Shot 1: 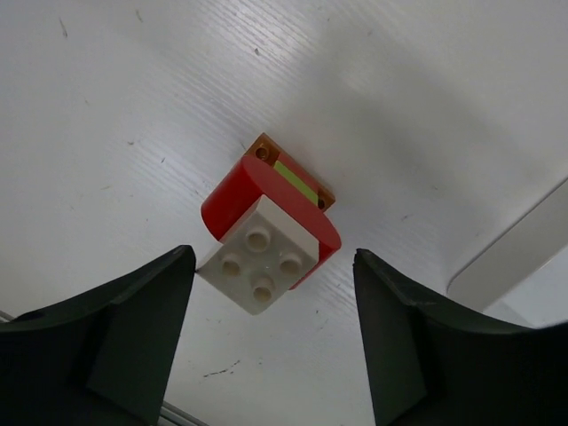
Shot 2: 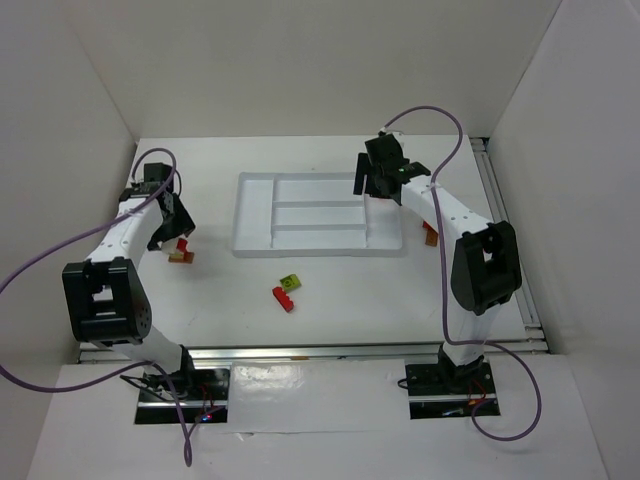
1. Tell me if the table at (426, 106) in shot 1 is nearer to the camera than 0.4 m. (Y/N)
Y
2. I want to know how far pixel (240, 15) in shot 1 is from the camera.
approximately 0.197 m
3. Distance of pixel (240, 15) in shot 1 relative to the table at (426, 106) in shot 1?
approximately 0.120 m
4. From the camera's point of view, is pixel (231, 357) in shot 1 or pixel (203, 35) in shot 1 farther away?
pixel (231, 357) in shot 1
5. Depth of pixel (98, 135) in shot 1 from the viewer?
approximately 0.231 m
